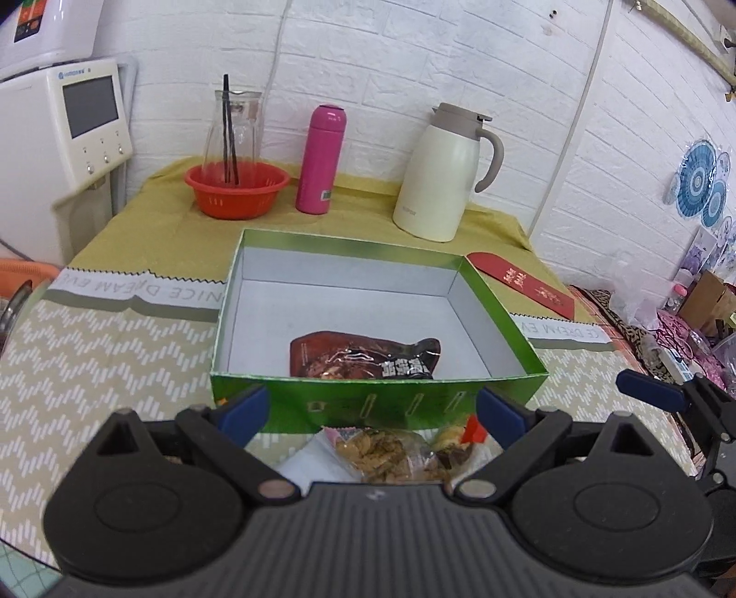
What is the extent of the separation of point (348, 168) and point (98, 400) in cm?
60.1

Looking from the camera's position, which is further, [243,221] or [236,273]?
[243,221]

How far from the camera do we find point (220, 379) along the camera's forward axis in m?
0.198

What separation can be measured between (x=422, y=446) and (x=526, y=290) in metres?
0.442

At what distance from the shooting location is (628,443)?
0.067 meters

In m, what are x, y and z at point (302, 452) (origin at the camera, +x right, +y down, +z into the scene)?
(-0.053, 0.102, 0.219)

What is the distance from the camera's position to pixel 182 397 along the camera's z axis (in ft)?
0.804

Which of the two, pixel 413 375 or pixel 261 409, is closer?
pixel 261 409

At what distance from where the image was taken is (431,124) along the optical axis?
568 millimetres

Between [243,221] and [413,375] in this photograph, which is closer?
[413,375]

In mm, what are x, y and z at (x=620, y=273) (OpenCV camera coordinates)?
(778, -103, 904)

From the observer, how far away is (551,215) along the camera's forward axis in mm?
792

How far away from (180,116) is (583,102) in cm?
89.4

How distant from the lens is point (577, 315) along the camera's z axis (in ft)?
1.832

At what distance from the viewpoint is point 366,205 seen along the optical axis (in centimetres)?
68.2

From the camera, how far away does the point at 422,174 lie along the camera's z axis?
0.592m

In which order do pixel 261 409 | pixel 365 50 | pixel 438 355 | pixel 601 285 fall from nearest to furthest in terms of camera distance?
pixel 261 409, pixel 438 355, pixel 365 50, pixel 601 285

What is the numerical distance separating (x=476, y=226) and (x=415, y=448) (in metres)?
0.636

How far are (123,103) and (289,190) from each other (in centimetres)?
41.8

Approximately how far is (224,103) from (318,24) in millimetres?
250

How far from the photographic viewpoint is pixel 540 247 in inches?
33.39

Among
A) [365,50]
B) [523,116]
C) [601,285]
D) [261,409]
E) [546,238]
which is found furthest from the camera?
[601,285]

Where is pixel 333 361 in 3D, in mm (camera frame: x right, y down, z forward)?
(-42, 51, 307)
